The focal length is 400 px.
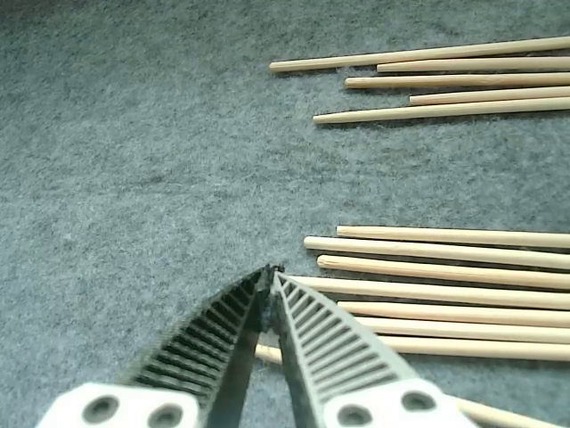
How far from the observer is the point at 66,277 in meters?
0.214

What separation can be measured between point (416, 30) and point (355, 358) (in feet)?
0.686

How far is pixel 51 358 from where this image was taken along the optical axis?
0.635 ft

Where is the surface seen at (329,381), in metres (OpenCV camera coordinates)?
(0.009, 0.034, 0.082)

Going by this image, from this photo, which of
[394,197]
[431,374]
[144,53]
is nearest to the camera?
[431,374]

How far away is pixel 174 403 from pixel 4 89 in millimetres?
335

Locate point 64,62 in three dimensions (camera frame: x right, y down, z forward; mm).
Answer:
(-168, -115, 307)

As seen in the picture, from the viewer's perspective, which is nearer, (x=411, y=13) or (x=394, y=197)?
(x=394, y=197)

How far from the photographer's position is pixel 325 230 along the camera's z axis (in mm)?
189

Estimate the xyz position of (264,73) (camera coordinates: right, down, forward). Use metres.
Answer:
(-0.012, -0.086, 0.247)

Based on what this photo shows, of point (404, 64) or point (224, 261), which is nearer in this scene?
point (224, 261)

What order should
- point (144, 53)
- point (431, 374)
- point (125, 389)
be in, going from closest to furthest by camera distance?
point (125, 389)
point (431, 374)
point (144, 53)

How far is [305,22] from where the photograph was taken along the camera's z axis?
261 millimetres

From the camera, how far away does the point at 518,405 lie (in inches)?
5.55

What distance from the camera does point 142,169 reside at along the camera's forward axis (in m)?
0.236

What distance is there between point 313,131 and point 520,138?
9.9cm

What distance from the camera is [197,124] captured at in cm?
24.1

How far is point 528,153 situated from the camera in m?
0.182

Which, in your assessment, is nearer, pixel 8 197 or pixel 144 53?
pixel 8 197

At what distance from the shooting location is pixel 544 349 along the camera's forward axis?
143 mm

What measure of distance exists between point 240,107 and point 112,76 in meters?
0.110

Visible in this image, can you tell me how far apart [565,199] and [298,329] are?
0.448 feet

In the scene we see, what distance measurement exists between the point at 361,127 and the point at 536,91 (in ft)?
0.271
